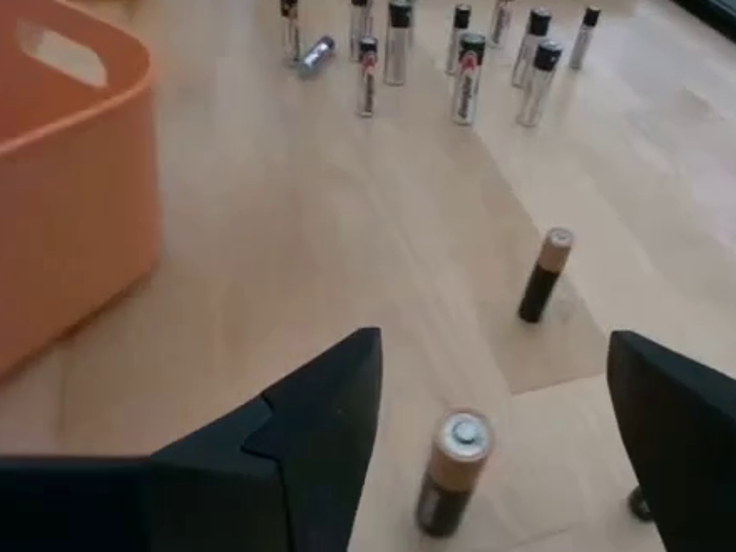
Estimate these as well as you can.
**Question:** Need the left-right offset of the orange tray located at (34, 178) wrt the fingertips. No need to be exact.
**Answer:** About 11 cm left.

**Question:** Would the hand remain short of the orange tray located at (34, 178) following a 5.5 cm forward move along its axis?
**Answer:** no

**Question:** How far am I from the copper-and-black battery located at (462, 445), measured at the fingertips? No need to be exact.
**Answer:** approx 3 cm

